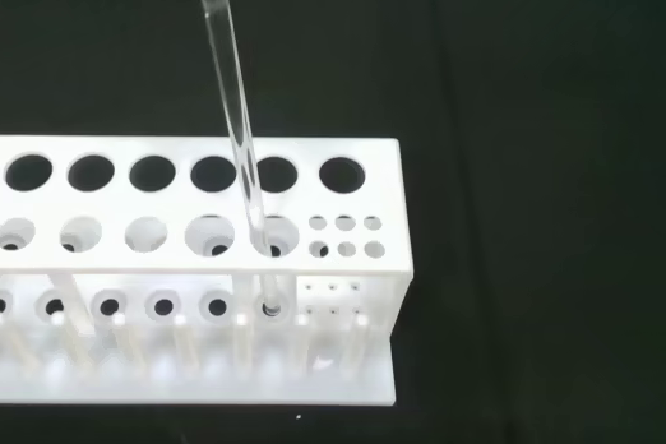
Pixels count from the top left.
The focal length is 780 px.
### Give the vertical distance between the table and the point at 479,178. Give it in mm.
0 millimetres

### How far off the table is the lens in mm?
392 millimetres

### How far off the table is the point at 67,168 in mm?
89 millimetres

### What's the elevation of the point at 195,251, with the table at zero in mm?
78 millimetres

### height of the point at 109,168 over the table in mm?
77 millimetres

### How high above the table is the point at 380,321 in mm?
30 millimetres

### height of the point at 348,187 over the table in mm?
75 millimetres

